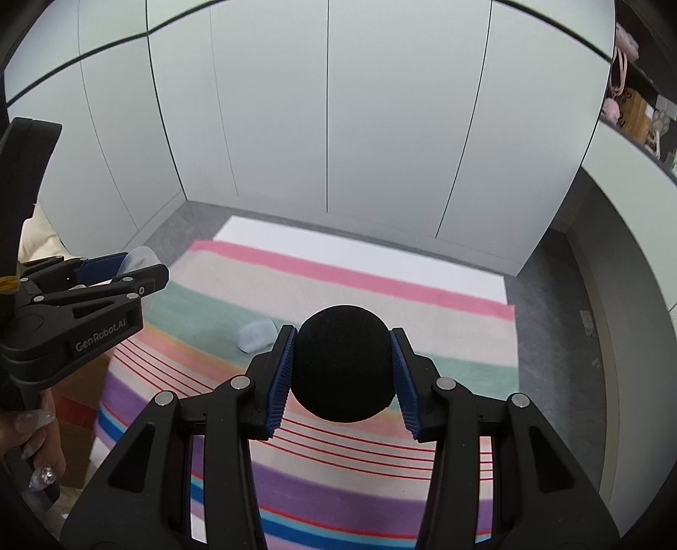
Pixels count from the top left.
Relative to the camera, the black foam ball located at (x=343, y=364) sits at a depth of 0.10m.
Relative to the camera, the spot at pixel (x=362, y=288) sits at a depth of 0.39m.
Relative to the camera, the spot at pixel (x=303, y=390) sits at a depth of 0.10m.
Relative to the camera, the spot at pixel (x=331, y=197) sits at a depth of 1.03m.
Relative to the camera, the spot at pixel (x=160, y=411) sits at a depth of 0.05m.
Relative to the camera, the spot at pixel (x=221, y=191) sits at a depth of 1.18m.
